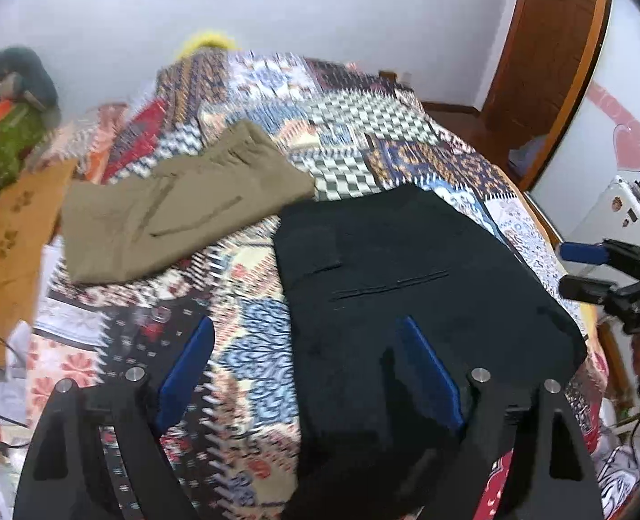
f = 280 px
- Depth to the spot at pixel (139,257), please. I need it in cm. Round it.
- 25 cm
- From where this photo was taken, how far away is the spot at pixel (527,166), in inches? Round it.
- 50 in
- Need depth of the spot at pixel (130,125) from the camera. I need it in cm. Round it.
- 43 cm
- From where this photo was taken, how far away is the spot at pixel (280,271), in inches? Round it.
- 8 in
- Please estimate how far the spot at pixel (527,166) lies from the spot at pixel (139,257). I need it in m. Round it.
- 1.85 m
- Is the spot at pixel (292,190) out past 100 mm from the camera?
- yes
